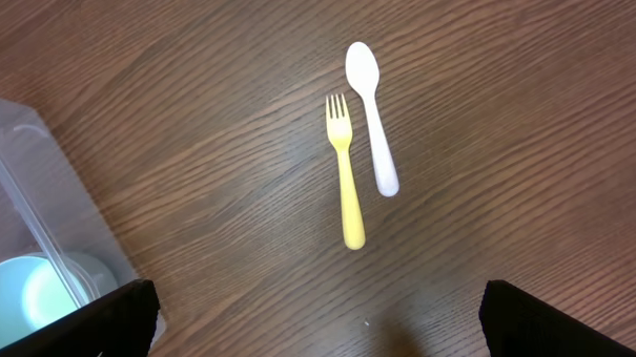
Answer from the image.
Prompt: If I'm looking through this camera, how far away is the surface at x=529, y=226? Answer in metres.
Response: about 0.354 metres

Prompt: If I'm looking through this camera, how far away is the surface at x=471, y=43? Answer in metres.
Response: about 0.352 metres

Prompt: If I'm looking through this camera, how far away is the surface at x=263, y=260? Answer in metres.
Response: about 0.368 metres

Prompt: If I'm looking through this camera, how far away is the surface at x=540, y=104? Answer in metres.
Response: about 0.350 metres

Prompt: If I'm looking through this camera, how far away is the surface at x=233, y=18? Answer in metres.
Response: about 0.363 metres

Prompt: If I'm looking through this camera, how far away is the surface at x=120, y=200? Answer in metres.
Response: about 0.375 metres

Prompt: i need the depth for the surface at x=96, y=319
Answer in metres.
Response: about 0.071 metres

